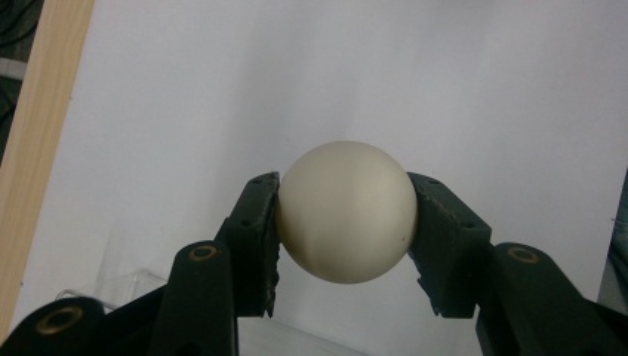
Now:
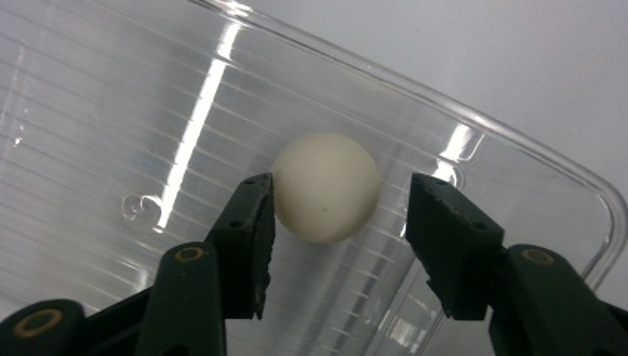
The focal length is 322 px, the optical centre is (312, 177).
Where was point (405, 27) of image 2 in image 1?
[352, 293]
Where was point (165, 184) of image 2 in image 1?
out of view
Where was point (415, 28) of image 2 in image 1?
[357, 293]
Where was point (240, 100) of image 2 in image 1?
[277, 335]
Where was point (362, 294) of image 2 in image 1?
out of view
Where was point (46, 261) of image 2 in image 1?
out of view
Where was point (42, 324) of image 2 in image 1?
on the gripper
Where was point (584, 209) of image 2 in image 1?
out of view
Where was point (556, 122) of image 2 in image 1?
[442, 334]
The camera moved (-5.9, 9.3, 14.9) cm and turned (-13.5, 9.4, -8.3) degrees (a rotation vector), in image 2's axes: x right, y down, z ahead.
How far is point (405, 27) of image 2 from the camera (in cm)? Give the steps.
Match in image 1: (352, 293)
Lens distortion: small
With the camera's turn undone = (352, 293) rotated by (13.5, -9.4, 8.3) degrees = (287, 213)
Parallax in y = 213 - 27 = 186 px
Pixels from centre = 213 - 177 = 36 px
Depth = (focal length * move down - pixels from centre * move ahead) / parallax = (322 * 9.3 - 36 * 14.9) / 186 = (2994.6 - 536.4) / 186 = 2458.2 / 186 = 13.2 cm
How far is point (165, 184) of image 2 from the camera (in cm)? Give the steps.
Match in image 1: out of view, so can't triangulate
Depth by eye: about 14.4 cm
